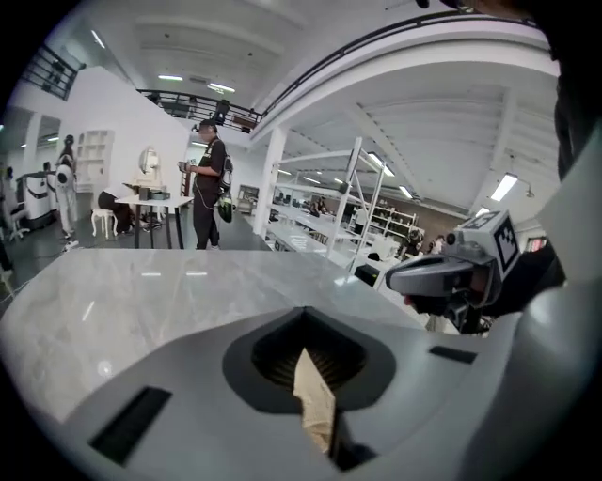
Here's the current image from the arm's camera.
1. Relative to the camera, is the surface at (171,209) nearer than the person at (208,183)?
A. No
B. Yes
A.
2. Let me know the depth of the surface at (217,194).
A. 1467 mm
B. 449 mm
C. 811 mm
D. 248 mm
A.
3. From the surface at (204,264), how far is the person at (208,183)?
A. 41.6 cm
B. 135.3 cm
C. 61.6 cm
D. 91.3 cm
B.
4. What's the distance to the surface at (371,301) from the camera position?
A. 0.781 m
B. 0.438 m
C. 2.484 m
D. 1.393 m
B.
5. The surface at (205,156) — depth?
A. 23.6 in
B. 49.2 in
B.
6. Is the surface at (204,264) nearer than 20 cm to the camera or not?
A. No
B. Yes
A.
